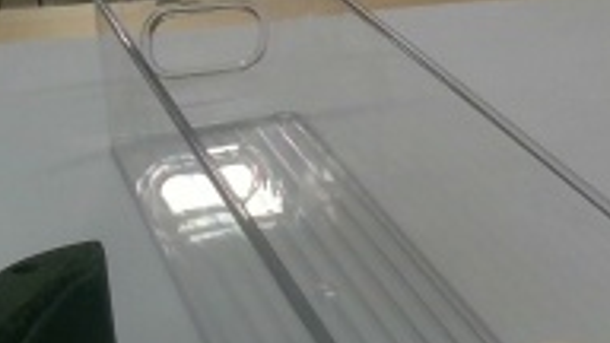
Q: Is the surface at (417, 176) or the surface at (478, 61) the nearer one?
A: surface at (417, 176)
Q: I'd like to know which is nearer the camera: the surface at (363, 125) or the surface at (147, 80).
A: surface at (147, 80)
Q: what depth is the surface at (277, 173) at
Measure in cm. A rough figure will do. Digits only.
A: 31
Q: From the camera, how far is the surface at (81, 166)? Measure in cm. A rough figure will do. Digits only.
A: 31
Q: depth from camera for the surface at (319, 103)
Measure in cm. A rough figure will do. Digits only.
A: 34
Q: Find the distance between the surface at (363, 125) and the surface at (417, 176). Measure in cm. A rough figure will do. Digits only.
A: 4
